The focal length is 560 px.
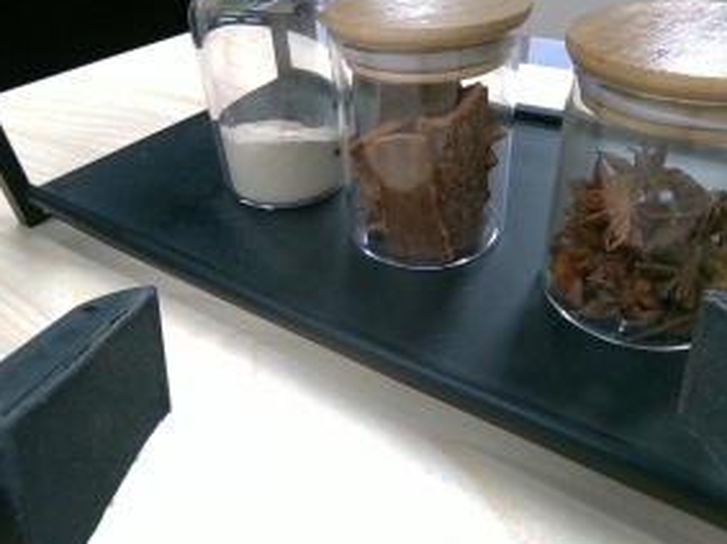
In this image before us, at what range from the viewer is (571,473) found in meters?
0.152

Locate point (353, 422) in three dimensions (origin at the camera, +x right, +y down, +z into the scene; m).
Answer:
(-0.003, 0.046, 0.170)

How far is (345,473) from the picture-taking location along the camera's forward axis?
15.6cm

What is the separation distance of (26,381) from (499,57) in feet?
0.512

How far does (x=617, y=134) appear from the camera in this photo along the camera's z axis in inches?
5.63

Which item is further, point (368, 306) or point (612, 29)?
point (368, 306)

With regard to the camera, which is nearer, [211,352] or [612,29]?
[612,29]

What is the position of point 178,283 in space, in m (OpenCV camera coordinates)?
(-0.076, 0.005, 0.230)

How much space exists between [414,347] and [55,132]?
1.018 ft

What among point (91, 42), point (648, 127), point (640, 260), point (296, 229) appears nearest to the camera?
point (648, 127)

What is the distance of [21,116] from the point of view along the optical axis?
39.2 centimetres

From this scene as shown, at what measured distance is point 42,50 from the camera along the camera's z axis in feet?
2.826

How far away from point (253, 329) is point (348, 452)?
0.065 meters

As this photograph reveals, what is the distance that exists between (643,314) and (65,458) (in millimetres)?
157

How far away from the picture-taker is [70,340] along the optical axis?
0.231ft

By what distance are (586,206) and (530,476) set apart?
7.8 centimetres

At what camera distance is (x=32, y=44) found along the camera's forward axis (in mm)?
847

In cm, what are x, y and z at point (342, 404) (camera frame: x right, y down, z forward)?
(-0.6, 4.2, 17.6)

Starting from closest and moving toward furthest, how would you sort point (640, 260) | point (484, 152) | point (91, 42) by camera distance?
point (640, 260) < point (484, 152) < point (91, 42)

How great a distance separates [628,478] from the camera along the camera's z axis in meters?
0.143

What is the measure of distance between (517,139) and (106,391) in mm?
261

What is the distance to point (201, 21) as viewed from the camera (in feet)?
0.683

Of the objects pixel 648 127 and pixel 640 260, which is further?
pixel 640 260
